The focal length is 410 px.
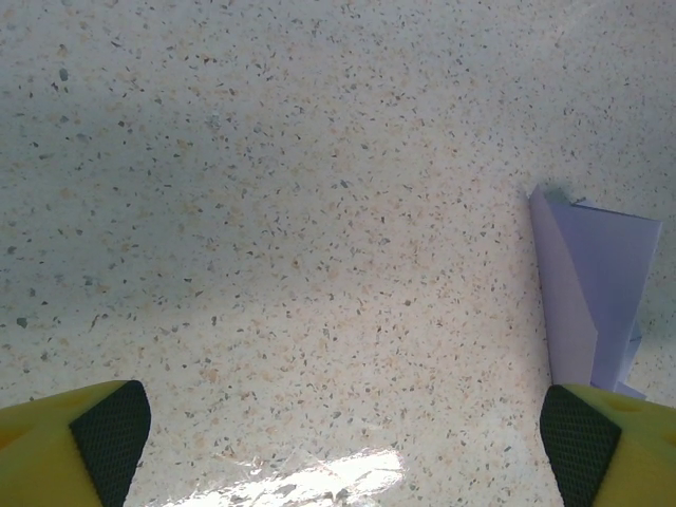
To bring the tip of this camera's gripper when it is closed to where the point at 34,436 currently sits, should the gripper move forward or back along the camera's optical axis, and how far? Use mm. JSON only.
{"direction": "back", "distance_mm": 27}

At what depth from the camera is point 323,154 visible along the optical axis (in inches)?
8.66

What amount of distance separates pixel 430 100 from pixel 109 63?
0.574 feet

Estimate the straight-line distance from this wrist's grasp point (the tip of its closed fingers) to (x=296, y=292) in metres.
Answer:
0.12

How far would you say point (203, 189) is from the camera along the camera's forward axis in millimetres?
193

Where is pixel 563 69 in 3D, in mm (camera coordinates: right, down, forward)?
(171, -139, 308)

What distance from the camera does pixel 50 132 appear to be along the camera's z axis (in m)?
0.17

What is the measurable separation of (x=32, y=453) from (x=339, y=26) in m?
0.24

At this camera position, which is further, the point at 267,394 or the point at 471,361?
the point at 471,361

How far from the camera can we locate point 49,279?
16.5cm

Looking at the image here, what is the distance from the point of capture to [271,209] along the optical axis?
0.20 metres

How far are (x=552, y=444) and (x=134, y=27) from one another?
0.23 meters

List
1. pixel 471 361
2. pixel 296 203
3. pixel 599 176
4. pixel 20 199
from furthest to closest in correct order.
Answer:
1. pixel 599 176
2. pixel 471 361
3. pixel 296 203
4. pixel 20 199

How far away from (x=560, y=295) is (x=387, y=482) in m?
0.15

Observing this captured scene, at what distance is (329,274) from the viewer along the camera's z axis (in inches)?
8.38

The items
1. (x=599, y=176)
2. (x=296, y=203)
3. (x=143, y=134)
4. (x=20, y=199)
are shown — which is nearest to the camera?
(x=20, y=199)

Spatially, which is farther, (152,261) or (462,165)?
(462,165)

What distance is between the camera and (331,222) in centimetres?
21.7

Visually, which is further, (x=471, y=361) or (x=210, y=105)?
(x=471, y=361)

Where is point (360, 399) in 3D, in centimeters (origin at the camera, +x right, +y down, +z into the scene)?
(1.2, 7.6, 21.2)

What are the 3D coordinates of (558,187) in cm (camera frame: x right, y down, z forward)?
(15.6, -4.6, 29.0)

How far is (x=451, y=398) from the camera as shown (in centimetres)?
23.4

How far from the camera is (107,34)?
184mm

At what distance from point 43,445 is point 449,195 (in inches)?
8.97

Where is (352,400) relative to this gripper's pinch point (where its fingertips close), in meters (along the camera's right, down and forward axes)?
(0.006, 0.041, 0.117)

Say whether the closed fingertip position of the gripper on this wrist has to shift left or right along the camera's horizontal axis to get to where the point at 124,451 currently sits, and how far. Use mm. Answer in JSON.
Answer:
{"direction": "left", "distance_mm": 46}

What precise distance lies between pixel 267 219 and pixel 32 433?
0.14 metres
